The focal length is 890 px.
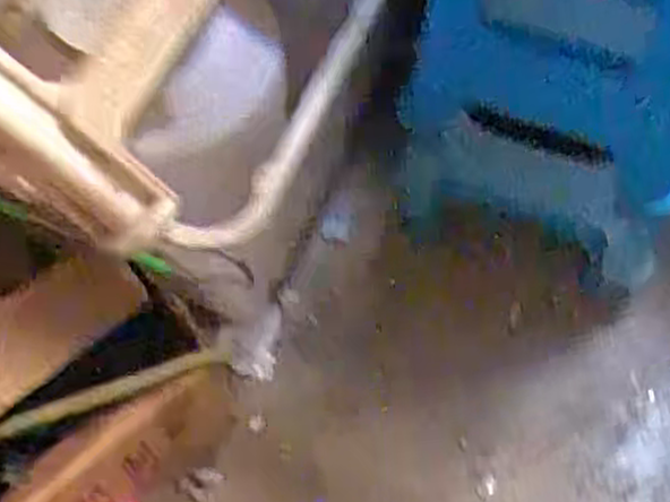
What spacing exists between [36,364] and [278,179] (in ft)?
1.200

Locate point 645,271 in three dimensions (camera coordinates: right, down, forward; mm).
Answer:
(411, 25, 1175)

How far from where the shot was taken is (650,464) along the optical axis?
1178 mm

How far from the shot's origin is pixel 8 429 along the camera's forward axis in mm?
1055

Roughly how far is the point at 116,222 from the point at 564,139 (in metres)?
0.532

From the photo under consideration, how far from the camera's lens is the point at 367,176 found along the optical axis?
1207 mm

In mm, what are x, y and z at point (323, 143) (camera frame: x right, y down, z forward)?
(-15, -148, 1197)

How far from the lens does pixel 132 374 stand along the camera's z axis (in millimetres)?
1044

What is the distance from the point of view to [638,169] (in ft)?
3.538

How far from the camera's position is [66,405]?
105.5 centimetres

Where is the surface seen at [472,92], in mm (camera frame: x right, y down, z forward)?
(163, -190, 1041)

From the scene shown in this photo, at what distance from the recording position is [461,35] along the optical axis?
97.5 centimetres

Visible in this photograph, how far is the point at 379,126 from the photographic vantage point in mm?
1150

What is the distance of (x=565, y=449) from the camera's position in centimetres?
118.8
